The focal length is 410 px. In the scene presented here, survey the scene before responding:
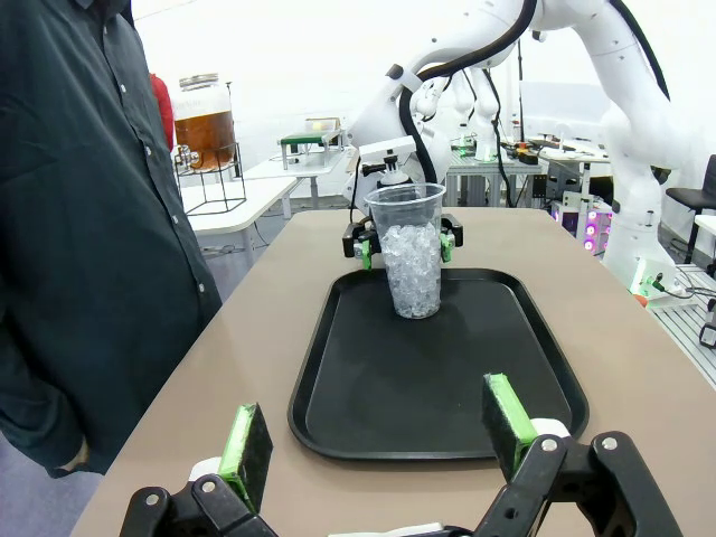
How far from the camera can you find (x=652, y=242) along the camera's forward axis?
68.9 cm

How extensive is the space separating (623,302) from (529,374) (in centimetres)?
23.7

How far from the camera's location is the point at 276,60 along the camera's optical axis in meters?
3.377

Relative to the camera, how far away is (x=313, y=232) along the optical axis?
2.646 feet

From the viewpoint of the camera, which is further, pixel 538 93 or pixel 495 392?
pixel 538 93

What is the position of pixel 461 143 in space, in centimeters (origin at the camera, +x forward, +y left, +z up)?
(271.9, -72.5, 93.3)

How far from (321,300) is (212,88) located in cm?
73.0

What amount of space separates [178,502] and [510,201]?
2598 millimetres

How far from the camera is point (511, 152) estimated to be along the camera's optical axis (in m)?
2.395

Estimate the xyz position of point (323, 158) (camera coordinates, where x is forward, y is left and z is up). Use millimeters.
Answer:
(2590, 233, 769)

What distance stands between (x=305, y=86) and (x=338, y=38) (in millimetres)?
543

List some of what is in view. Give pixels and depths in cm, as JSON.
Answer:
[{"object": "jar", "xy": [205, 122], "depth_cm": 93.9}, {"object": "cup", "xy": [412, 247], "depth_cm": 44.0}]

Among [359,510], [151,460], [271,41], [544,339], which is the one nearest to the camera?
[359,510]

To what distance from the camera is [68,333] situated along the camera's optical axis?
1.151ft

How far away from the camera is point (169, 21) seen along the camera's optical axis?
3307mm

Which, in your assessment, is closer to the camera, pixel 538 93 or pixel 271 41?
pixel 538 93

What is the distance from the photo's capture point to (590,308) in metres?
0.481

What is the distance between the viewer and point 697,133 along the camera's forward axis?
228.9 cm
